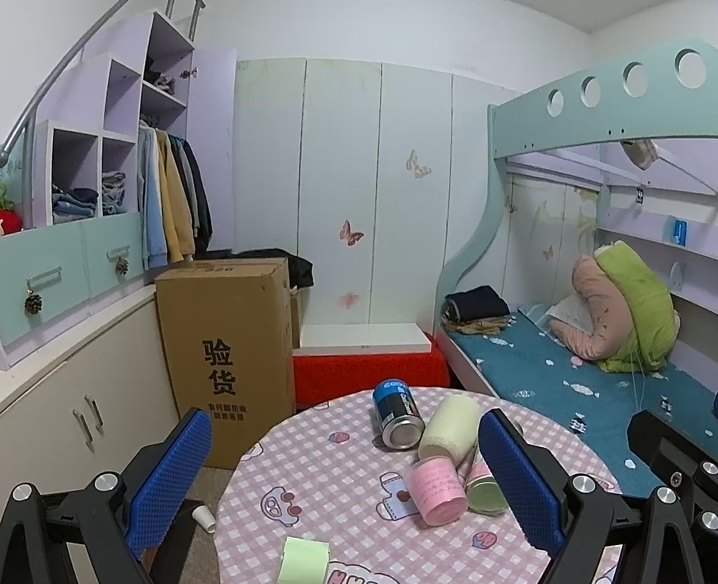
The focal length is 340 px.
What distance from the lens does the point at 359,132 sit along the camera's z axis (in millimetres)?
1615

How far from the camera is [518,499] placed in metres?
0.076

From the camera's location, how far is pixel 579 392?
1.080 metres

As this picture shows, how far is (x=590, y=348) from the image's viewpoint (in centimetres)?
130.0

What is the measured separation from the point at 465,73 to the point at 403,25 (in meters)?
0.438

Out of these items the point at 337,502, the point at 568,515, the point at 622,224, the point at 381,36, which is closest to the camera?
the point at 568,515

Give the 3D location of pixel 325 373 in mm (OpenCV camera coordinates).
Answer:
(-153, 366, 1513)

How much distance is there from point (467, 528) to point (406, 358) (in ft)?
4.060

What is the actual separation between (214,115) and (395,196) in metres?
1.025

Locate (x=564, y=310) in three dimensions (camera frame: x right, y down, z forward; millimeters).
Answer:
(1073, 81, 1549)

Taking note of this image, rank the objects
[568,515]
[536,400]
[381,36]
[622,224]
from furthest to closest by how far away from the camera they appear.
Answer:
[622,224]
[381,36]
[536,400]
[568,515]

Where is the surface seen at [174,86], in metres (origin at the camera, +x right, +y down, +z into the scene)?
(-0.933, -1.083, 1.340)

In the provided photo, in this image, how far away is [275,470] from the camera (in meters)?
0.414

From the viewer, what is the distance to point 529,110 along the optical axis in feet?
4.079

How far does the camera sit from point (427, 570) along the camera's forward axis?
26.3cm

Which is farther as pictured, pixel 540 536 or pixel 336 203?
pixel 336 203

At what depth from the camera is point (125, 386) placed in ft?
2.669

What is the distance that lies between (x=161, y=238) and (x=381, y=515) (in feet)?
3.836

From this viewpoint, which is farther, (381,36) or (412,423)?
(381,36)

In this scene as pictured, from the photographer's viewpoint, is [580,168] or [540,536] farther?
[580,168]

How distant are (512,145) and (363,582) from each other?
174.3 centimetres

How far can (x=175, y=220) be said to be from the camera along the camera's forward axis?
117.4 cm

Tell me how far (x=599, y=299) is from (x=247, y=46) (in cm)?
218.2
